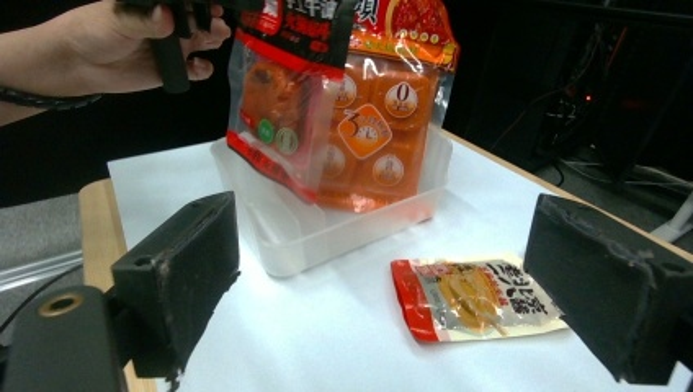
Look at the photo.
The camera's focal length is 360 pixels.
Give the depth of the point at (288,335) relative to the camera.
28.8 cm
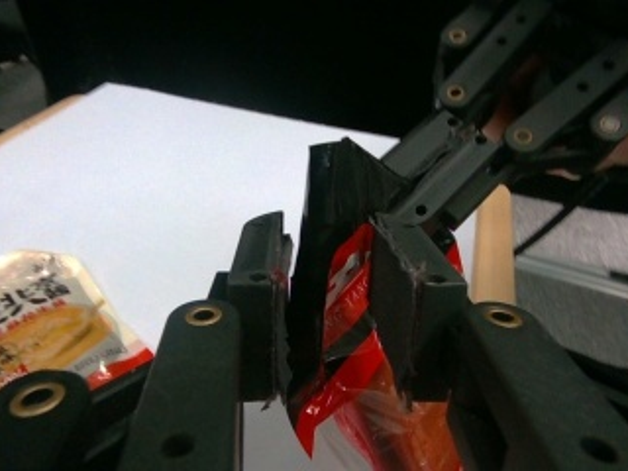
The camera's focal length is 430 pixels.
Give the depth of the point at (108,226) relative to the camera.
36.2 cm
